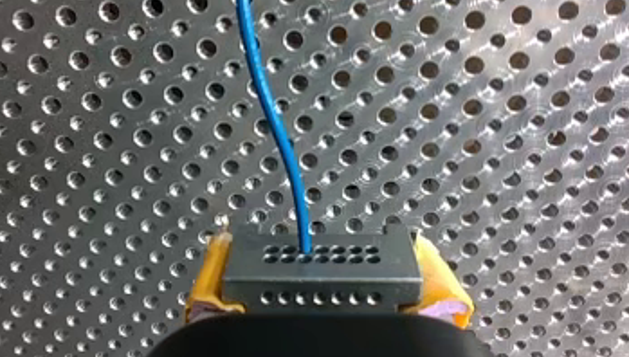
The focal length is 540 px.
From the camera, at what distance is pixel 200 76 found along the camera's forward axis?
0.254 m

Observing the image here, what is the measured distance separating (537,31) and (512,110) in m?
0.037

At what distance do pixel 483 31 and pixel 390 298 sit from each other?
0.573ft

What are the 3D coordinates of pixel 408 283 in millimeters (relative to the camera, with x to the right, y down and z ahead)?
(18, 20, 104)

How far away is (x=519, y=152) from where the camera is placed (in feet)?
0.875

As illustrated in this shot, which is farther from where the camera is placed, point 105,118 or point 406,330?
point 105,118

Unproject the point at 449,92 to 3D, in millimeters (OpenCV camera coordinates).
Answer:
(64, -40, 257)

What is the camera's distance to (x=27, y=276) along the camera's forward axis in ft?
1.010

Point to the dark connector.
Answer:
[321, 267]

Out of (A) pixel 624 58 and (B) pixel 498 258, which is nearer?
(A) pixel 624 58

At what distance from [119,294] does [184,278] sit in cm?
4.0

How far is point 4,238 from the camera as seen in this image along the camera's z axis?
0.299 meters

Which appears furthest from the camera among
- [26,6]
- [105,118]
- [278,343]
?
[105,118]

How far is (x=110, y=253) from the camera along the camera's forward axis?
11.78 inches

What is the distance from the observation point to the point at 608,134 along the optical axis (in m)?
0.262

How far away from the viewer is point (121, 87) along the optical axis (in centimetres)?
25.7

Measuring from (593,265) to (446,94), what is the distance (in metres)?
0.131

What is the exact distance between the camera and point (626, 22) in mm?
238
